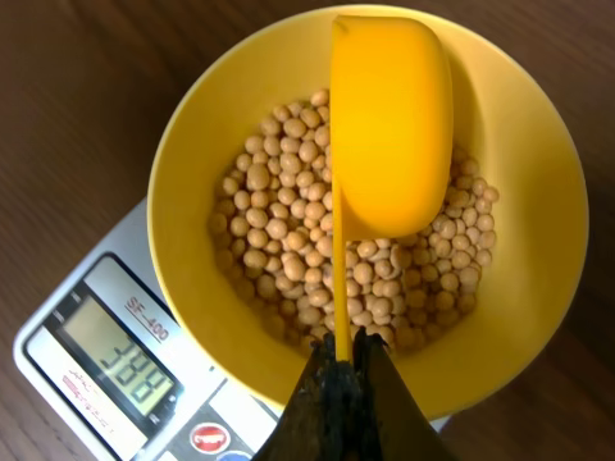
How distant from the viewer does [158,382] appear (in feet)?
0.547

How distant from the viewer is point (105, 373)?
0.171m

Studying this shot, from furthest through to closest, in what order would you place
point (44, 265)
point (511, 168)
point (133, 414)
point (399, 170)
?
point (44, 265) → point (133, 414) → point (511, 168) → point (399, 170)

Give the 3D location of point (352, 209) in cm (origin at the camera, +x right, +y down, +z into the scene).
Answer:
(1.2, -0.6, 11.0)

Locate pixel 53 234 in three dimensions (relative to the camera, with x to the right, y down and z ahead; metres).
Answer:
(-0.121, 0.002, 0.205)

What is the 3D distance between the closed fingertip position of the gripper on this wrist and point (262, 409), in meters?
0.076

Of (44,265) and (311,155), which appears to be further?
(44,265)

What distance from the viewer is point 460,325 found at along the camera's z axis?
5.26 inches

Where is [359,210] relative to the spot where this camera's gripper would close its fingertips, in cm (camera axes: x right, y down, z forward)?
(0.8, -4.0, 1.5)

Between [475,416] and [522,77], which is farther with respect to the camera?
[475,416]

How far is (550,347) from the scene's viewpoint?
0.175m

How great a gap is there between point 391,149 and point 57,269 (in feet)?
0.569

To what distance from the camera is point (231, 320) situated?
4.98 inches

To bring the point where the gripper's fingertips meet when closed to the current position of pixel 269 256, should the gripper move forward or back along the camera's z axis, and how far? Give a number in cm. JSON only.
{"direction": "forward", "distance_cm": 4.9}

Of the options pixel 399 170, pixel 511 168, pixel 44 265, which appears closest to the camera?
pixel 399 170

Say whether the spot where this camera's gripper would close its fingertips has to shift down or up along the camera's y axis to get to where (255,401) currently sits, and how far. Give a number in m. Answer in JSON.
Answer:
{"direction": "down", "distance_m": 0.031}

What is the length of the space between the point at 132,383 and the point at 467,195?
0.147 m

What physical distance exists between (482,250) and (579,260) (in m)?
0.039

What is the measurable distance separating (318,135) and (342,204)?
0.049 m

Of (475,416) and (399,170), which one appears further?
(475,416)

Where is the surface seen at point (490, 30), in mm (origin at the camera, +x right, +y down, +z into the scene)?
(98, -108, 215)

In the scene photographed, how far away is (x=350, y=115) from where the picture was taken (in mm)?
104

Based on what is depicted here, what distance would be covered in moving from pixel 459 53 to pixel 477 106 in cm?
1.8

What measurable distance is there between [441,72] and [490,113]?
0.031m

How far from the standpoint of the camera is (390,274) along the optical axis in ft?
0.461

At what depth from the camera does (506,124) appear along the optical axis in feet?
0.409

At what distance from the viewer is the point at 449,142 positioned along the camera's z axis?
0.107 meters
